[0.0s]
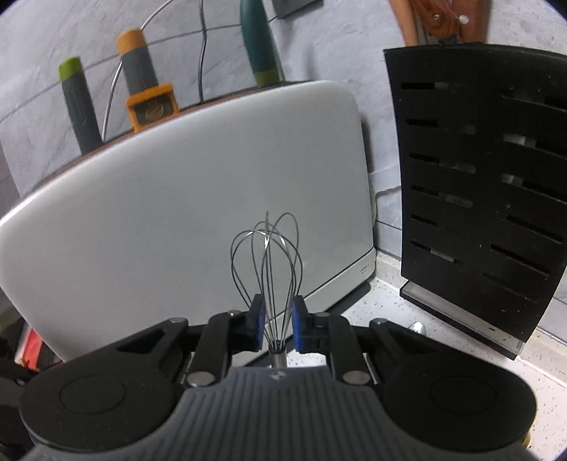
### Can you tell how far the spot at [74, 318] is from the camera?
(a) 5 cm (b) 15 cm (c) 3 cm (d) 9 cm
(b)

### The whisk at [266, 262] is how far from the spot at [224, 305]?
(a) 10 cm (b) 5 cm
(b)

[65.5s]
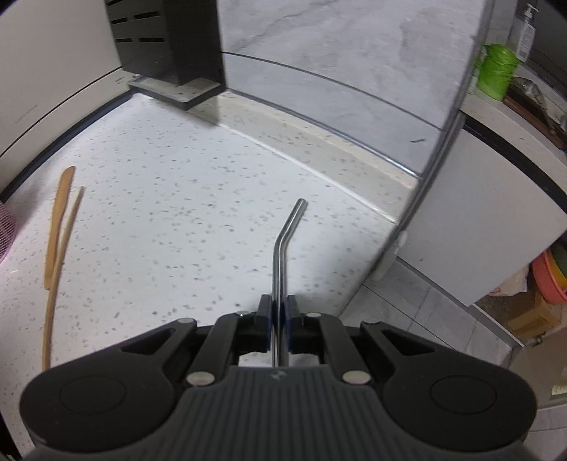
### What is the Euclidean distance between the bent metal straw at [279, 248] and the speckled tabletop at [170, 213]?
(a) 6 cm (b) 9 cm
(b)

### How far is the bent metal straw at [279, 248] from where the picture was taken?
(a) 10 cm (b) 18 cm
(b)

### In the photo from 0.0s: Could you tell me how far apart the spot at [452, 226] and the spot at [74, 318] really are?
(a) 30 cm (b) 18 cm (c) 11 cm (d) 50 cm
(a)

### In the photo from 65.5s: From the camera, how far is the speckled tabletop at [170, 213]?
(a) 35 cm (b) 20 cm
(b)

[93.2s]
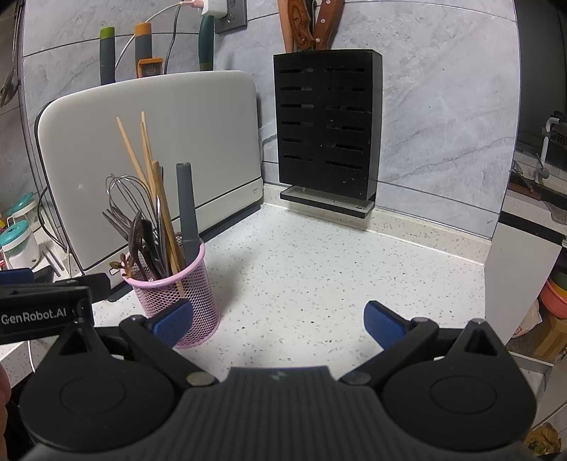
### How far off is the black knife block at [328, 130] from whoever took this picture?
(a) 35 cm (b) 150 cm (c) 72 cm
(a)

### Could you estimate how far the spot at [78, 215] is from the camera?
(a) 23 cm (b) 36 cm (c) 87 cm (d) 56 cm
(a)

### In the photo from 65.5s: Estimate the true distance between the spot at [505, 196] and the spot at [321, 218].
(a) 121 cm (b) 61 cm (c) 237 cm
(b)

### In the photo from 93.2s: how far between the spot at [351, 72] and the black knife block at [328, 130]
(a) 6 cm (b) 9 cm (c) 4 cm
(b)

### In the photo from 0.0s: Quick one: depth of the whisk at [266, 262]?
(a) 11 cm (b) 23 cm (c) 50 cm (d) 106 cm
(b)

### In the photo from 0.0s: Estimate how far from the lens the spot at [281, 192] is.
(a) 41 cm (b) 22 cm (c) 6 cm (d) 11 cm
(b)

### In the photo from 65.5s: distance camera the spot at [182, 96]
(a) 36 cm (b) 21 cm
(b)

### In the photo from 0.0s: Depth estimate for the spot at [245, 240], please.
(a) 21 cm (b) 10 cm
(a)

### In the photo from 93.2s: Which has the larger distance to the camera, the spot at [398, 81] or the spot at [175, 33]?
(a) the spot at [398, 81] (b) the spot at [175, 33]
(b)

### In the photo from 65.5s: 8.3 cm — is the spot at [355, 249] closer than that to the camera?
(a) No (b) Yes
(a)

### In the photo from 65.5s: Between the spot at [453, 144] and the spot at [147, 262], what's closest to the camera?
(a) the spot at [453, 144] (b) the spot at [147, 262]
(b)

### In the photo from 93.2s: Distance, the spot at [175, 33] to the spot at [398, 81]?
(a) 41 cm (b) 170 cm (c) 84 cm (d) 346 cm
(a)

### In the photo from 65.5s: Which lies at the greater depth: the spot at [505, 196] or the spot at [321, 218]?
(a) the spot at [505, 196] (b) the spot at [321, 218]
(a)

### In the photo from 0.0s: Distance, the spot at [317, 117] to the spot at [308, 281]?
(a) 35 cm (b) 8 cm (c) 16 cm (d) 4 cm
(c)

